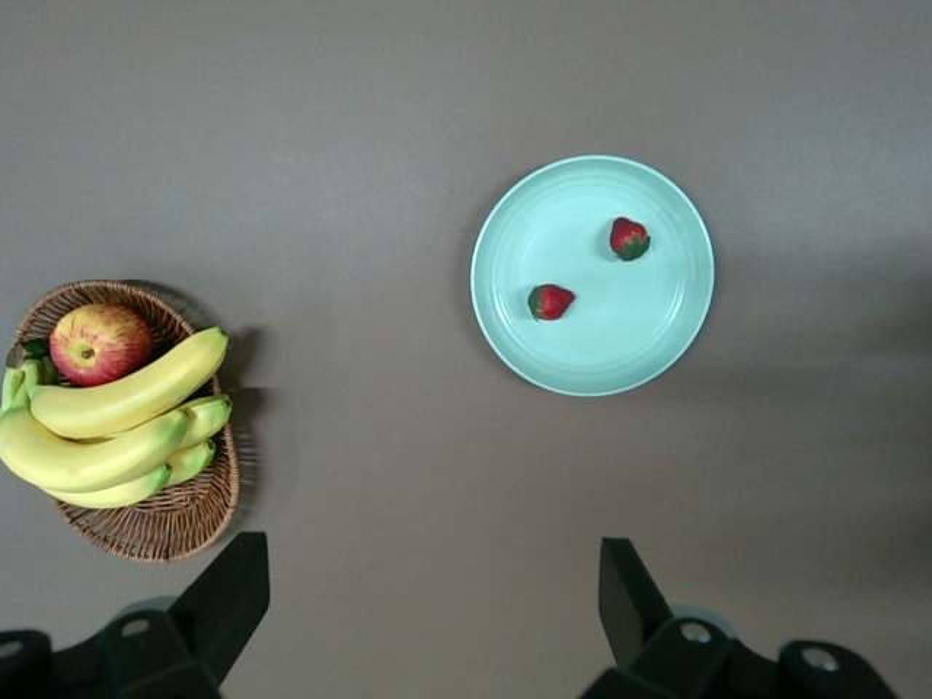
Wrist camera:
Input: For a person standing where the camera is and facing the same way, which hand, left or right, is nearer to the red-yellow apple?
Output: Left
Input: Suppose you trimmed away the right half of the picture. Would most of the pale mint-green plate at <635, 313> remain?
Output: No
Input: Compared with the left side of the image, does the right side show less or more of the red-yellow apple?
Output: Less
